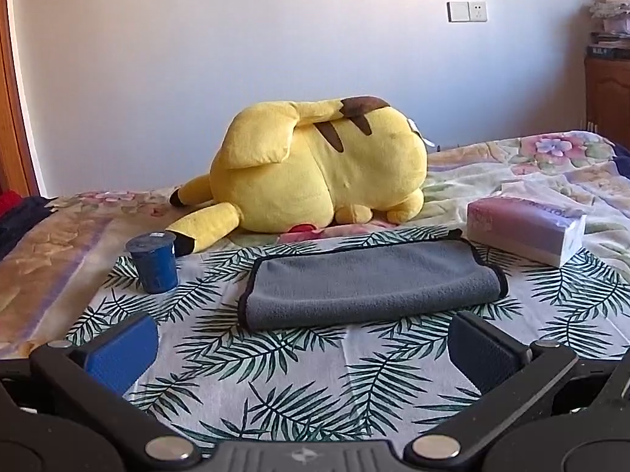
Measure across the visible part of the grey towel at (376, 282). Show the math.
Physical span ≈ 28.4 cm
Opposite edges: (239, 301), (494, 266)
Span in the image = √((494 − 239)² + (301 − 266)²) = 257 px
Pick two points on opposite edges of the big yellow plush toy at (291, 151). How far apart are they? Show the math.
Physical span ≈ 21.4 cm
Opposite edges: (285, 102), (302, 223)
Span in the image = √((302 − 285)² + (223 − 102)²) = 122 px
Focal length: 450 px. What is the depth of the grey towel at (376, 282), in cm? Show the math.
Distance from the camera = focal length × physical span / span in the image = 450 × 28.4 / 257 = 49.7 cm
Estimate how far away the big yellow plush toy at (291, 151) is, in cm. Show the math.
Distance from the camera = focal length × physical span / span in the image = 450 × 21.4 / 122 = 78.9 cm
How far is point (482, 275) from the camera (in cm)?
46.1
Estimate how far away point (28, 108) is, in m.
1.696
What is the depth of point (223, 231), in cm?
72.2
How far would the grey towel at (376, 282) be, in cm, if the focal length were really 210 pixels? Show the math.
Distance from the camera = focal length × physical span / span in the image = 210 × 28.4 / 257 = 23.2 cm
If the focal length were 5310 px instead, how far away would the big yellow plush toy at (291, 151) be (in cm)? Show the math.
Distance from the camera = focal length × physical span / span in the image = 5310 × 21.4 / 122 = 931.4 cm
